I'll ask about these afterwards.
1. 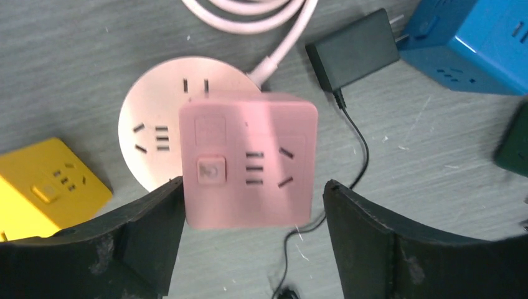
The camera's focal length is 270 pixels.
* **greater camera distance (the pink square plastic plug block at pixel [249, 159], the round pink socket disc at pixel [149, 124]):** round pink socket disc
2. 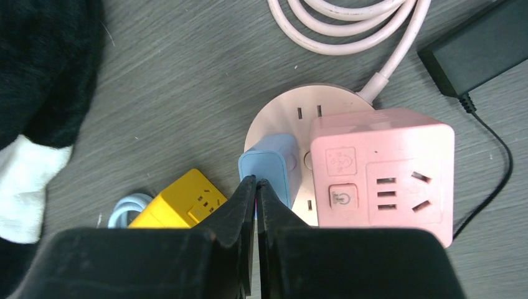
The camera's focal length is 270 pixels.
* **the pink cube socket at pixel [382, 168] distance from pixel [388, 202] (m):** 0.017
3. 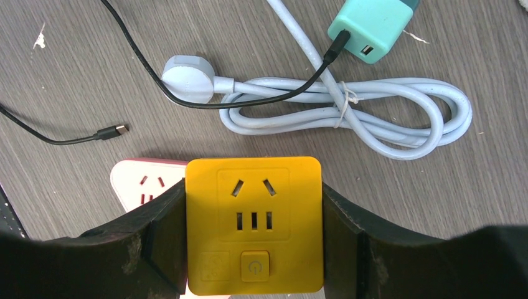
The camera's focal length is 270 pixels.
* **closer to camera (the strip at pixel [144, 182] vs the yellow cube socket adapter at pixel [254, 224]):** yellow cube socket adapter
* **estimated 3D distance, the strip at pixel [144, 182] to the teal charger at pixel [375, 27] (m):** 0.188
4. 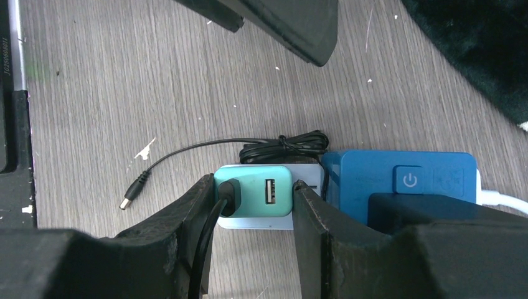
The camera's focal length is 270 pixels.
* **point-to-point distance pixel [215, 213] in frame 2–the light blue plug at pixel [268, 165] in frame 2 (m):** 0.053
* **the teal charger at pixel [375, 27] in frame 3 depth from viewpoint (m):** 0.165
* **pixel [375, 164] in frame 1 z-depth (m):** 0.218
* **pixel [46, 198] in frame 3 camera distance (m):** 0.243
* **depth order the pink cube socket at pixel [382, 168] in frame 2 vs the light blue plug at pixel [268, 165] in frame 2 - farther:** light blue plug
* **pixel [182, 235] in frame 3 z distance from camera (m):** 0.116
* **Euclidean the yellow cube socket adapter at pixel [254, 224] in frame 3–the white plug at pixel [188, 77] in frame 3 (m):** 0.111
